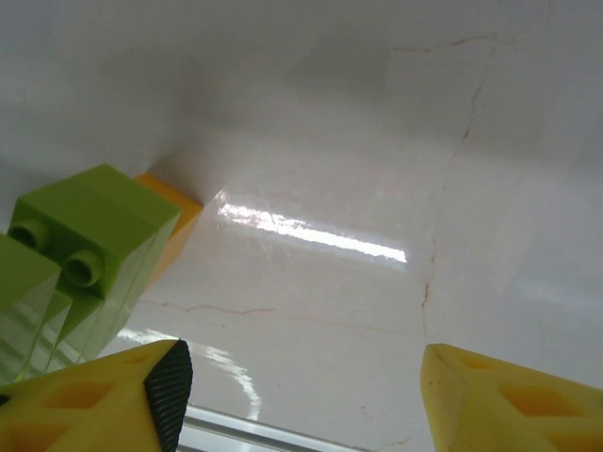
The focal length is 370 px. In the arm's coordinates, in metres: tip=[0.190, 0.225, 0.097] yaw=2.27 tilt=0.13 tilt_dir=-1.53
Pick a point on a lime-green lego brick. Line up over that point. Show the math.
Lime-green lego brick: pixel (28, 275)
Spot straight below the gripper: (323, 229)
Gap right in the image ≈ -0.058 m
Gap up in the image ≈ 0.027 m (as if seen from straight overhead; perspective puts the point's pixel below the landing spot)
Image right, in the arm's axes = (cos(yaw), sin(yaw)) = (cos(2.27), sin(2.27)) = (-0.644, 0.765)
Image up, in the arm's axes = (-sin(yaw), cos(yaw)) = (-0.765, -0.644)
Move = gap right × image right + gap up × image up = -0.058 × (-0.644, 0.765) + 0.027 × (-0.765, -0.644) = (0.017, -0.062) m
Goal = tip + move = (0.190, 0.225) + (0.017, -0.062) = (0.207, 0.163) m
Length of the move = √(0.017² + (-0.062)²) = 0.064 m
Lined up already (within 0.02 m)? 0.064 ≥ 0.02, so no
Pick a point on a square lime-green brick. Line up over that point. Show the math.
Square lime-green brick: pixel (78, 220)
Spot straight below the gripper: (323, 229)
Gap right in the image ≈ -0.064 m
Gap up in the image ≈ 0.030 m
Image right, in the arm's axes = (cos(yaw), sin(yaw)) = (cos(2.27), sin(2.27)) = (-0.644, 0.765)
Image up, in the arm's axes = (-sin(yaw), cos(yaw)) = (-0.765, -0.644)
Move = gap right × image right + gap up × image up = -0.064 × (-0.644, 0.765) + 0.030 × (-0.765, -0.644) = (0.018, -0.068) m
Goal = tip + move = (0.190, 0.225) + (0.018, -0.068) = (0.208, 0.157) m
Length of the move = √(0.018² + (-0.068)²) = 0.070 m
Lined up already (within 0.02 m)? 0.070 ≥ 0.02, so no
